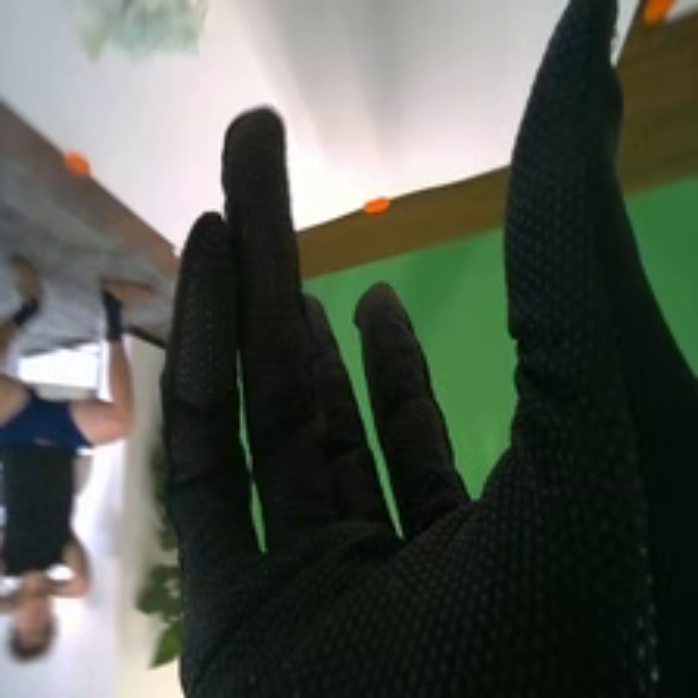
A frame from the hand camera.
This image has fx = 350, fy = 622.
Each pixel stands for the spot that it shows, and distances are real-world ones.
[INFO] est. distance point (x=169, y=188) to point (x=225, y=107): 6.9 cm
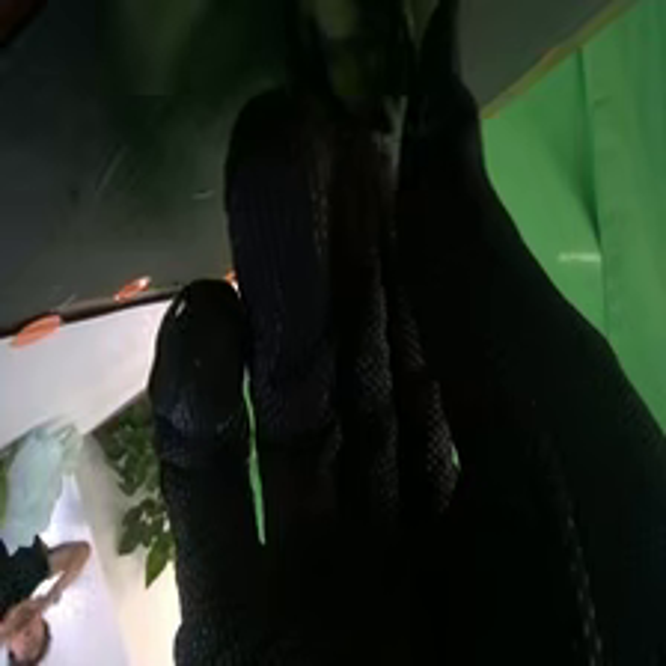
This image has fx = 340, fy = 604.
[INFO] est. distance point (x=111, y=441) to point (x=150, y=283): 294.6 cm
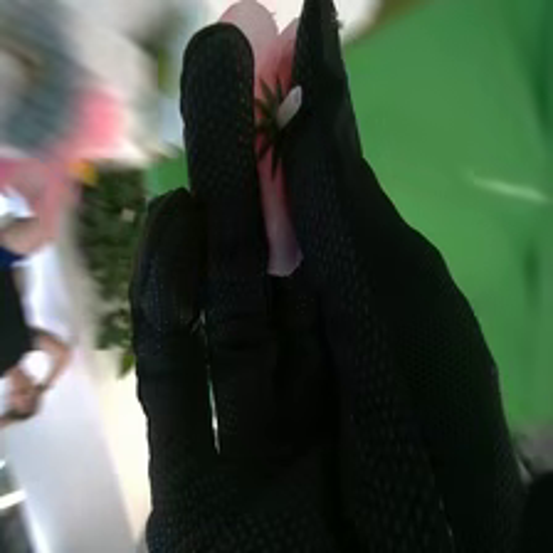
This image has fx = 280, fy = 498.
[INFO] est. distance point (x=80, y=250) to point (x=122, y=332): 53.2 cm
